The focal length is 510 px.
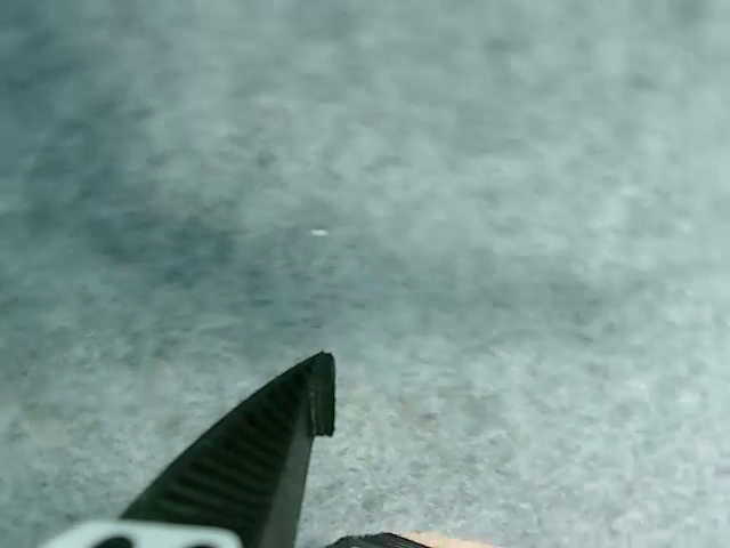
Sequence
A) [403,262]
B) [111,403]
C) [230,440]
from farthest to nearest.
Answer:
1. [111,403]
2. [403,262]
3. [230,440]

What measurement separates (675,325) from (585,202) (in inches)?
1.64

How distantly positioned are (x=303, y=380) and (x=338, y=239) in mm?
32

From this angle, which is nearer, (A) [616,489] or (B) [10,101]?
(B) [10,101]

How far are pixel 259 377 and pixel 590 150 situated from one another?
95 millimetres

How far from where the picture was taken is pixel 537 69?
0.10m

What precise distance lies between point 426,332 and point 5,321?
103 millimetres

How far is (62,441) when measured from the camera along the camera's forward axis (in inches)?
5.72

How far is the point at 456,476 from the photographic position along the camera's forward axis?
0.15 m

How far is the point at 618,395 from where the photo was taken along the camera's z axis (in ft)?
0.44

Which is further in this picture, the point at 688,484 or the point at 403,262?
the point at 688,484

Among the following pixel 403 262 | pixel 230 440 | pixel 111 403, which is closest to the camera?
pixel 230 440

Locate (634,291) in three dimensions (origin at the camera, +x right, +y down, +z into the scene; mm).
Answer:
(60, 4, 121)

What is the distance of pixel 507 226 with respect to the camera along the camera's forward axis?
114mm

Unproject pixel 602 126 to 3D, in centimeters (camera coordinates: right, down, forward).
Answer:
(4.5, -3.0, 10.3)

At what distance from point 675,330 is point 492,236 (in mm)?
53

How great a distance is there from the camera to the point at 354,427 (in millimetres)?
141

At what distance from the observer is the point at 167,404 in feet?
0.45

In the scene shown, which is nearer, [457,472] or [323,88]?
[323,88]

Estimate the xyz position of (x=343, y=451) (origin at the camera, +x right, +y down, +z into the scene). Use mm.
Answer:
(-10, 50, 146)

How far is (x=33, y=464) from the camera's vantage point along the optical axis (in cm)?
15.0

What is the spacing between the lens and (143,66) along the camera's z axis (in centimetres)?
9.8

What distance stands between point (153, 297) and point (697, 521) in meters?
0.17
